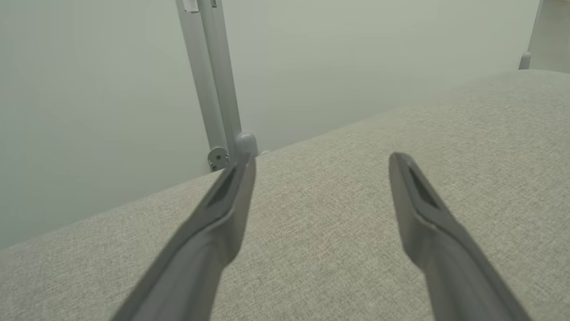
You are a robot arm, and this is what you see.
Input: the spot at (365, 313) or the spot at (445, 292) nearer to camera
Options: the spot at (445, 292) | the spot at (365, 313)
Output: the spot at (445, 292)
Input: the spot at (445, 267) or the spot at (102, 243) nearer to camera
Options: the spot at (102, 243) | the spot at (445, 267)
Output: the spot at (445, 267)
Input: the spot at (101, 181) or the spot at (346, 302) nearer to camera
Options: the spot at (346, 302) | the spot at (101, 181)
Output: the spot at (346, 302)
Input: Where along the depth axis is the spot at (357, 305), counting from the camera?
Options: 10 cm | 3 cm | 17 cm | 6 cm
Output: 17 cm
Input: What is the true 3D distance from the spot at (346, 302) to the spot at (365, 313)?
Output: 1 cm
